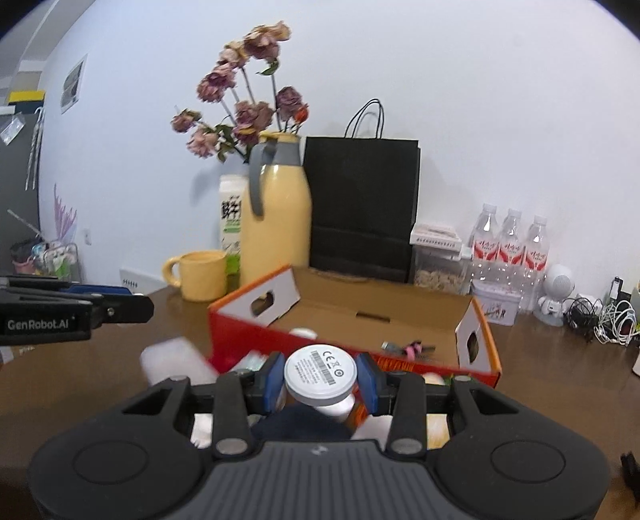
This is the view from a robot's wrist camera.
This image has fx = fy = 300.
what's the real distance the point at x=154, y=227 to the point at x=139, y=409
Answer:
1127 millimeters
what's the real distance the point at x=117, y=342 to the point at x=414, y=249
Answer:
556 millimeters
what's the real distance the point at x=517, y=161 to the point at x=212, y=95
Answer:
709 millimeters
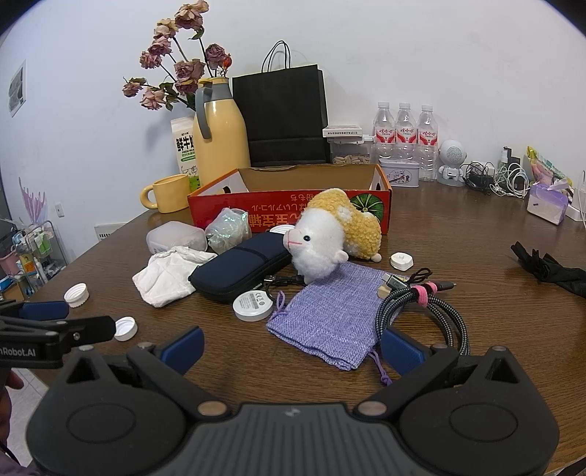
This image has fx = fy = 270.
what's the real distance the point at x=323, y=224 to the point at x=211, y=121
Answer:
454 millimeters
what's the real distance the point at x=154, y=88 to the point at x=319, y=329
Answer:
764 millimeters
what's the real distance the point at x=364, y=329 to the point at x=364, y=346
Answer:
20 millimeters
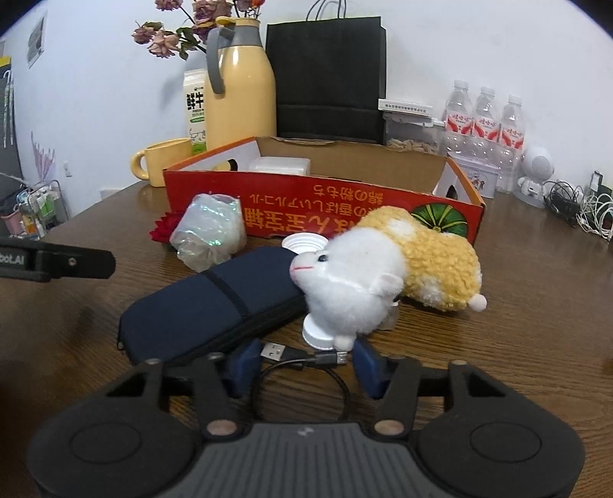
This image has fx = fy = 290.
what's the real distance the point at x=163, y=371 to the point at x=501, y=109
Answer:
703 millimeters
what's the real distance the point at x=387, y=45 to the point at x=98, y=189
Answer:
1326 millimeters
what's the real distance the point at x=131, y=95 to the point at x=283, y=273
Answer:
1050 millimeters
